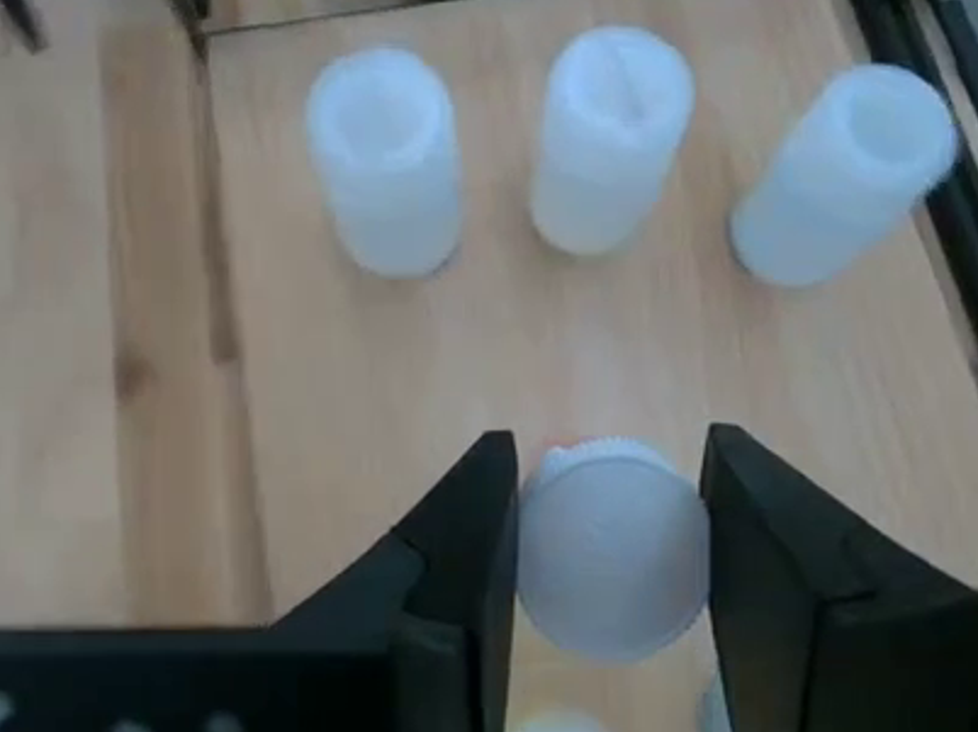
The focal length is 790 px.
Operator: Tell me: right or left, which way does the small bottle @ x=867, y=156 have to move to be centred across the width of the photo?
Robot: left
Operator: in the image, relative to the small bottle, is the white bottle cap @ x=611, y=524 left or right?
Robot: left
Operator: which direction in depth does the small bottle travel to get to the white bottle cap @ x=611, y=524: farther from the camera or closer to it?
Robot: closer
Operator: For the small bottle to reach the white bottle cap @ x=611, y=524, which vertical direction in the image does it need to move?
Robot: down
